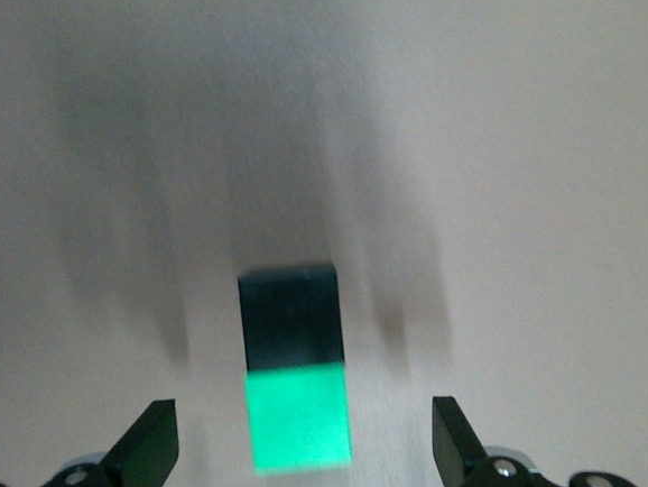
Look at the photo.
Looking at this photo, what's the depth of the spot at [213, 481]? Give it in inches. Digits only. 7.2
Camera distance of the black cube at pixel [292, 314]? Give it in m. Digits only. 0.140
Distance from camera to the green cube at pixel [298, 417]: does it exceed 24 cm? no
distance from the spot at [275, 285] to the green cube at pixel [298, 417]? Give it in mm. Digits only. 43
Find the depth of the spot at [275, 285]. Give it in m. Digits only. 0.140
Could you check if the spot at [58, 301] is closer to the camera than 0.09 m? no
